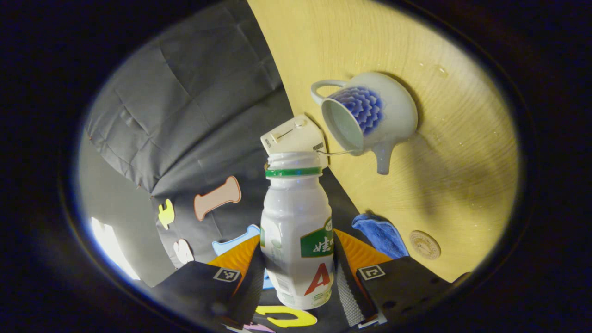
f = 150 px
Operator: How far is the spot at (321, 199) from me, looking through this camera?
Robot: Around 9.2 cm
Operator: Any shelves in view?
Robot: No
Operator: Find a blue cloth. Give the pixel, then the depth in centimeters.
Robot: (379, 233), 35.5 cm
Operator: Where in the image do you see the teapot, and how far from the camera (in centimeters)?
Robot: (370, 115), 9.2 cm
